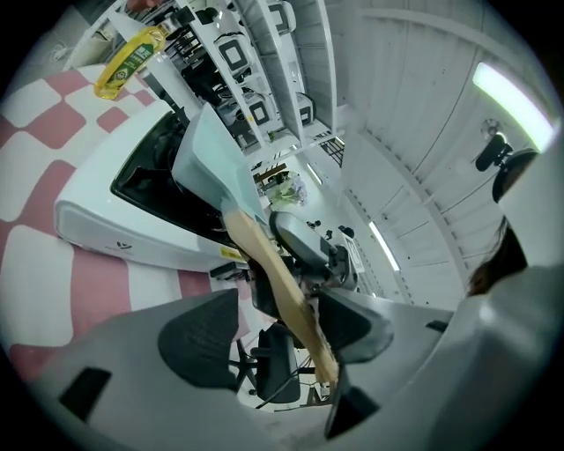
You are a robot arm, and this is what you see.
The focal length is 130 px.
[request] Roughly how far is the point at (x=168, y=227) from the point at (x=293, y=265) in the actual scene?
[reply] Roughly 0.13 meters
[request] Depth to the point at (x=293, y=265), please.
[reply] Roughly 0.14 meters
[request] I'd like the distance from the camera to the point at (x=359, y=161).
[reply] Roughly 2.65 meters
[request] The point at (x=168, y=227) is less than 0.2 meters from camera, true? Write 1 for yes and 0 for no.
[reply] 1
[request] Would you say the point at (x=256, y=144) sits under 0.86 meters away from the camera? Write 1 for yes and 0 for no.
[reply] 0
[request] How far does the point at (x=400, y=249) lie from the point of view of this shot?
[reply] Roughly 2.43 meters
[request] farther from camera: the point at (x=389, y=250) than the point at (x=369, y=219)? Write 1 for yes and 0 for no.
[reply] 0
